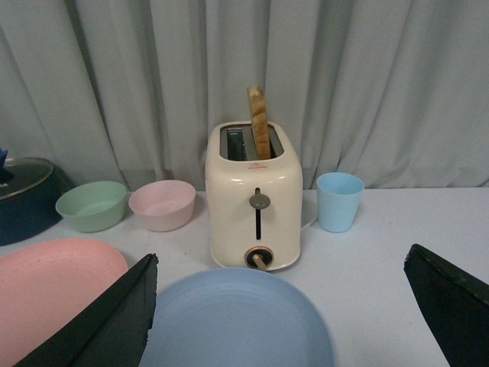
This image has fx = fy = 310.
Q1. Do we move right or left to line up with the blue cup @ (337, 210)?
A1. right

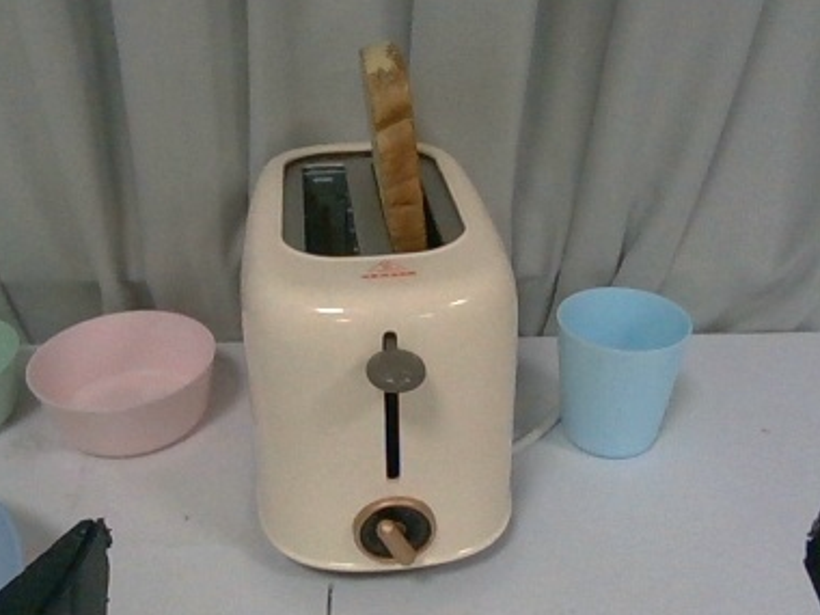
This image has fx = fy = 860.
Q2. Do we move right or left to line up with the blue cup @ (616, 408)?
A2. right

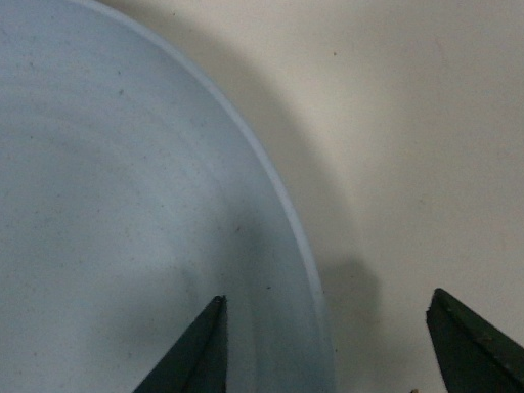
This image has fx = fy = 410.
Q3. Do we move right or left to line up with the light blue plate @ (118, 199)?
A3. left

